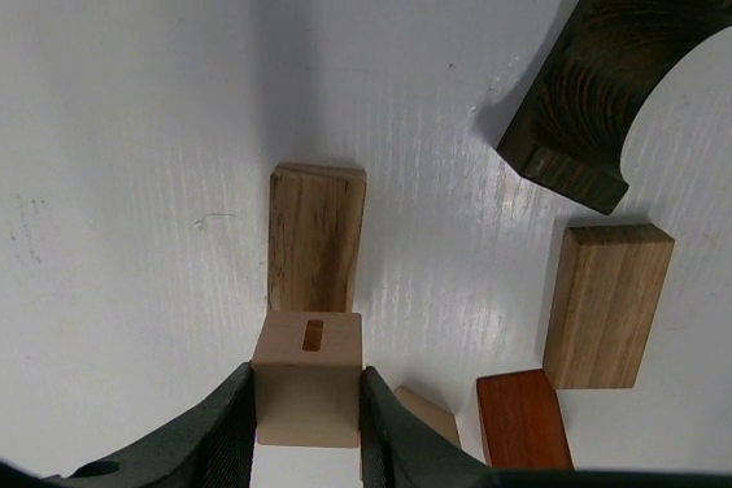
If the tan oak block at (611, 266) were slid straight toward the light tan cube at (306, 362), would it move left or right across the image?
left
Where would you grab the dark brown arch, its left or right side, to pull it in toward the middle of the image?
left
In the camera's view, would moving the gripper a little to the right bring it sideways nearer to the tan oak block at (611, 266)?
yes
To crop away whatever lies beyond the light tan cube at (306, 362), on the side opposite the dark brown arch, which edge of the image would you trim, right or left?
left
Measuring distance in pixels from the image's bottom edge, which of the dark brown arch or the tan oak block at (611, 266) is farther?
the dark brown arch
